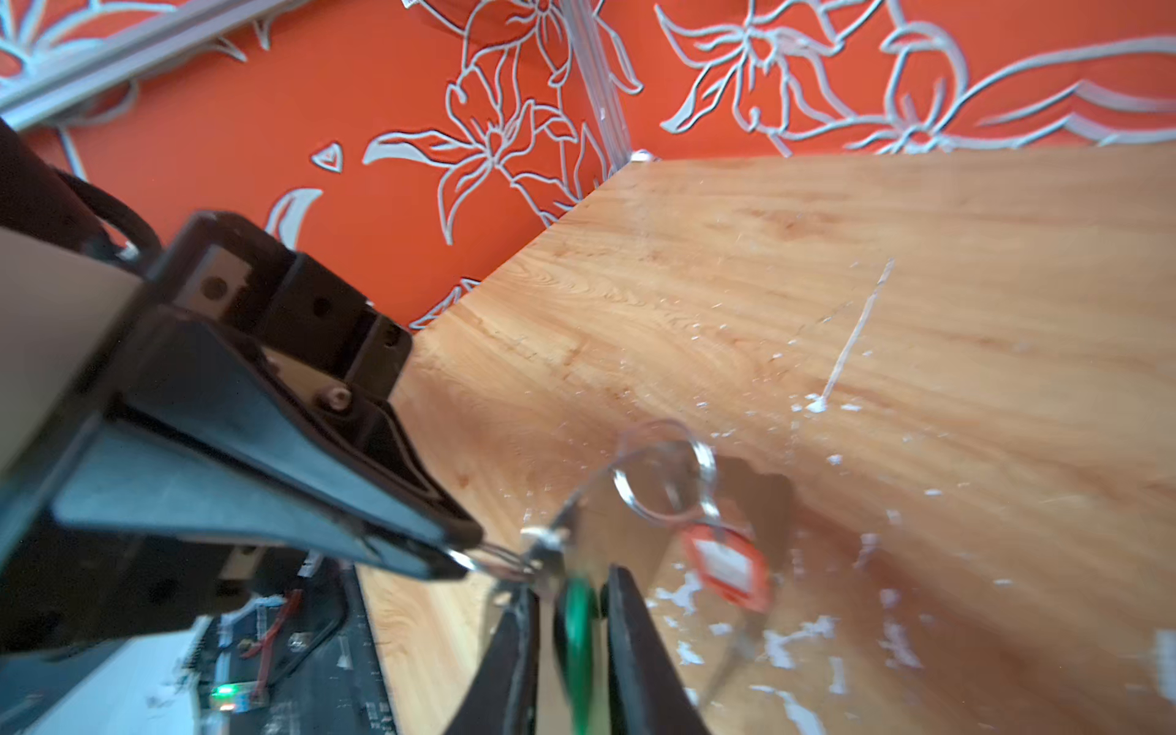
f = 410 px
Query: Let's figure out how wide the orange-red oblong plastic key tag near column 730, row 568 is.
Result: I'd say 37 mm.
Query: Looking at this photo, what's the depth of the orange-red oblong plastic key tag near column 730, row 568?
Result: Around 254 mm.
